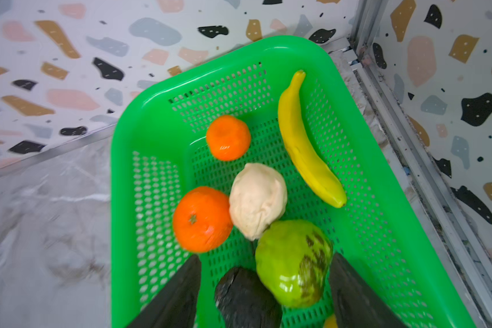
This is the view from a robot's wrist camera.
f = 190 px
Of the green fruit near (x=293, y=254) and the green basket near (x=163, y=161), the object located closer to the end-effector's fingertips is the green fruit.
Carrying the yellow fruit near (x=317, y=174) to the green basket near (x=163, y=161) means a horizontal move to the left in the frame.
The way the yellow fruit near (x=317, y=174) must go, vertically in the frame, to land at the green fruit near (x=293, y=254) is down.
